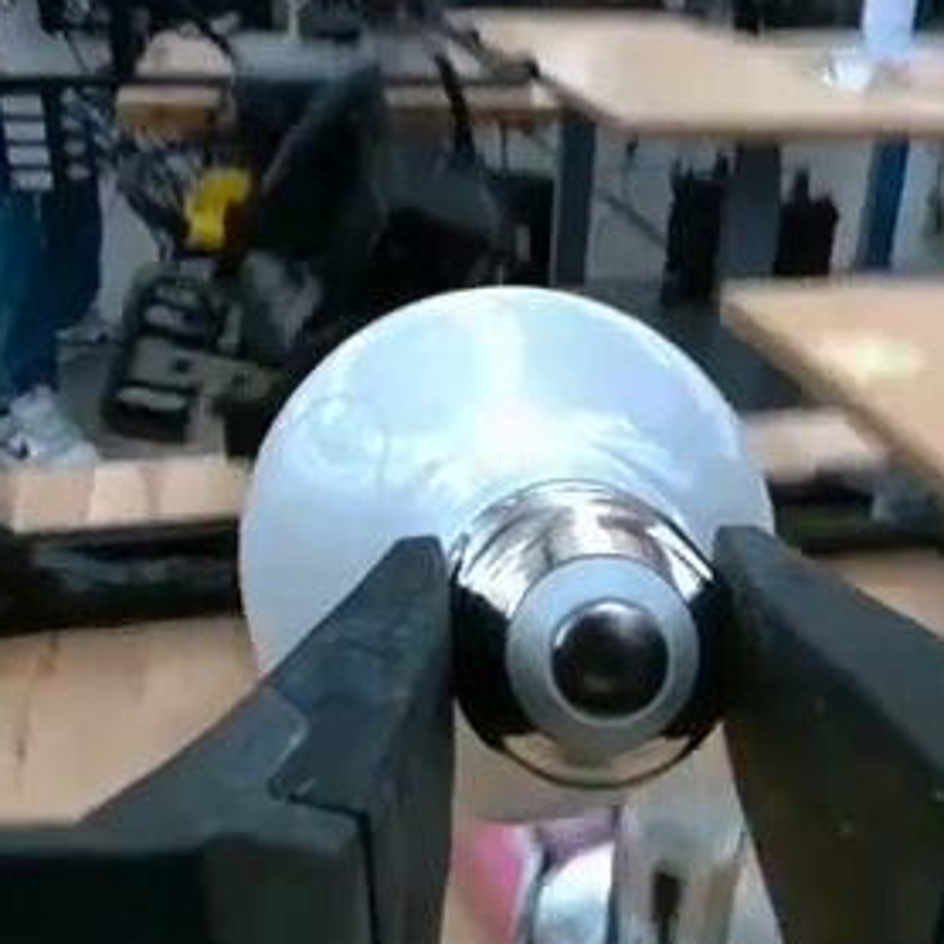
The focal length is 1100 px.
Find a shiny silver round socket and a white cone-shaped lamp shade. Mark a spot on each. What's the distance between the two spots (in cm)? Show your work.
Shiny silver round socket: pixel (585, 585), depth ≈ 9.1 cm
White cone-shaped lamp shade: pixel (511, 388), depth ≈ 12.6 cm
Offset in the image plane ≈ 1.8 cm
Depth offset = 12.6 - 9.1 = 3.5 cm
Straight-line distance = √(offset in the image plane² + depth offset²) = √(1.8² + 3.5²) = 3.9 cm
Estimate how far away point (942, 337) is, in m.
1.00
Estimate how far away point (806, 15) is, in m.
3.65
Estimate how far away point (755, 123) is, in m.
1.87
